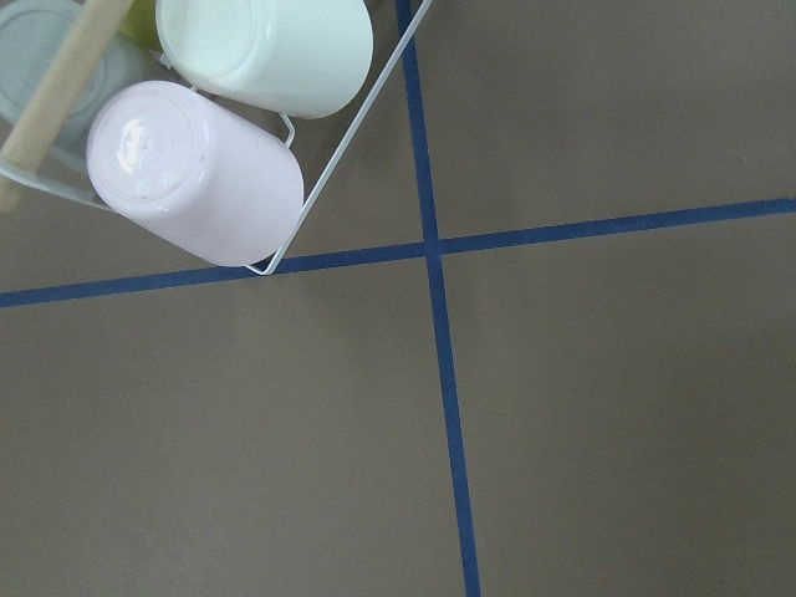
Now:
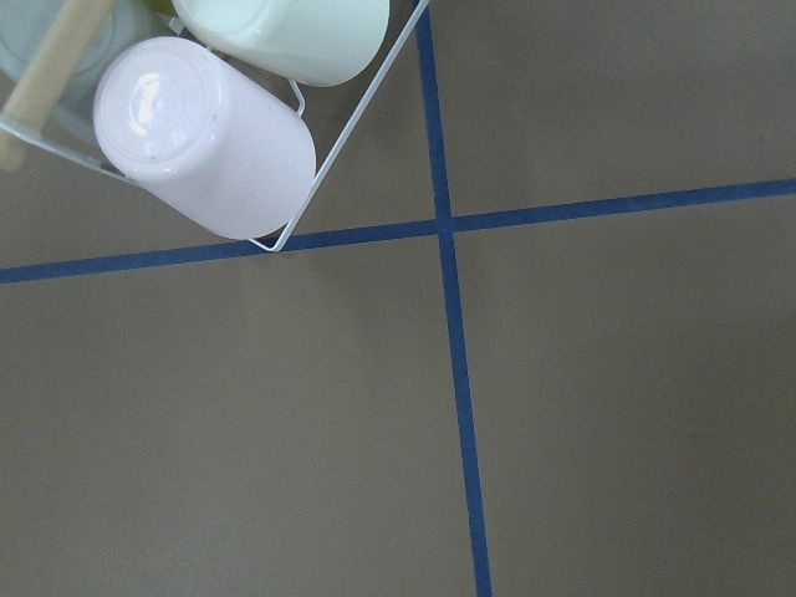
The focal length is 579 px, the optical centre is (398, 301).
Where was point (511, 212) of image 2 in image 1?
[497, 234]
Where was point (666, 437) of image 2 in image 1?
[650, 453]
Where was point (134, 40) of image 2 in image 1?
[125, 83]
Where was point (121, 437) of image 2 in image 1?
[118, 456]
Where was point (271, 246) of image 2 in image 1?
[263, 270]
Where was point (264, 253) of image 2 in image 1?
[256, 276]
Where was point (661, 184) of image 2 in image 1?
[642, 206]
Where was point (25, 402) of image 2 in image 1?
[24, 423]
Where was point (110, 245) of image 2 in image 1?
[106, 269]
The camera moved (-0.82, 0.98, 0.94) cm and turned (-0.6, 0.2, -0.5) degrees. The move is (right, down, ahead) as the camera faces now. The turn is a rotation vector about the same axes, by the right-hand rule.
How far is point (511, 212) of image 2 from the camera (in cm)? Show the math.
Same point in image 1: (497, 234)
Lens distortion: small
Without the rotation = (497, 234) rotated by (0.6, -0.2, 0.5) degrees = (496, 229)
Shift in y = 229 − 212 = 17 px
Pixels from centre = 229 − 301 = -72 px
Depth = (focal length × move down − pixels from centre × move ahead) / shift = (579 × 0.98 − (-72) × 0.94) / 17 = (567.42 − (-67.68)) / 17 = 635.1 / 17 = 37.4 cm
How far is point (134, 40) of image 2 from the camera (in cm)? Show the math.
Same point in image 1: (125, 83)
Lens distortion: small
Without the rotation = (125, 83) rotated by (0.6, -0.2, 0.5) degrees = (123, 73)
Shift in y = 73 − 40 = 33 px
Pixels from centre = 73 − 301 = -228 px
Depth = (focal length × move down − pixels from centre × move ahead) / shift = (579 × 0.98 − (-228) × 0.94) / 33 = (567.42 − (-214.32)) / 33 = 781.74 / 33 = 23.7 cm
